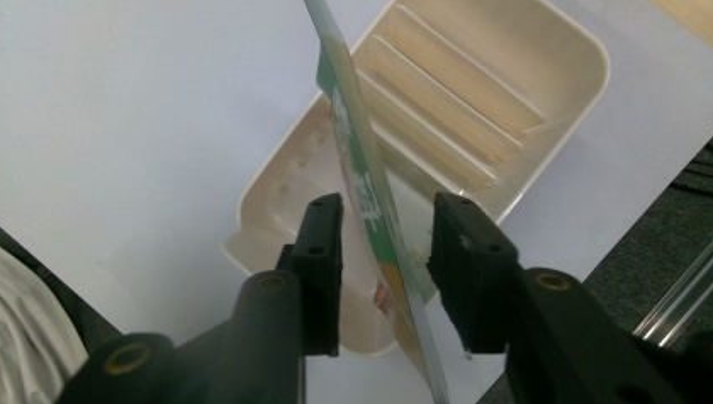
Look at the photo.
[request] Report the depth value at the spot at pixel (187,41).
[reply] ~31.7 centimeters
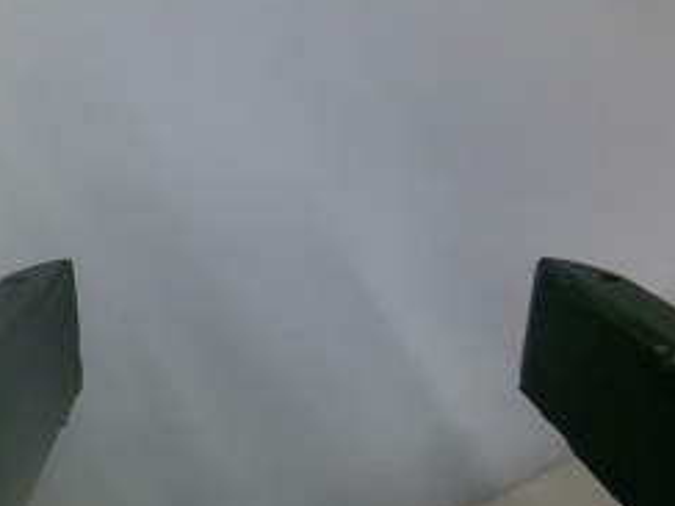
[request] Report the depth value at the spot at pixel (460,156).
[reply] ~19.9 centimeters
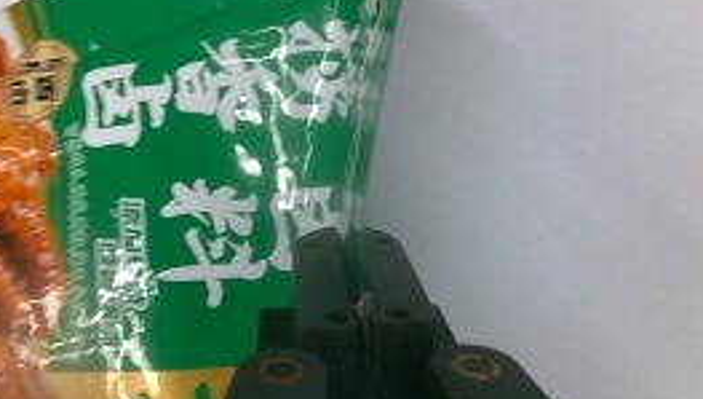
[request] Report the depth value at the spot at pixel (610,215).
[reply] ~13.8 centimeters
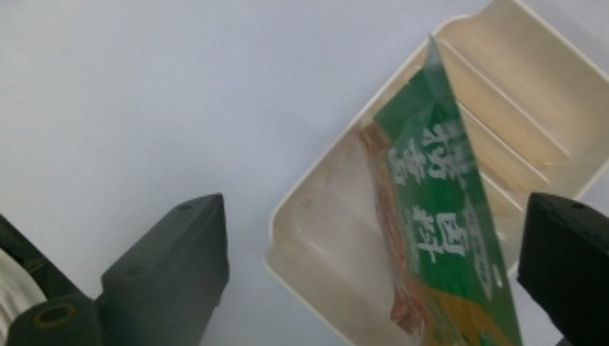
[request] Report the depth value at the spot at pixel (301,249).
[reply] ~33.8 centimeters
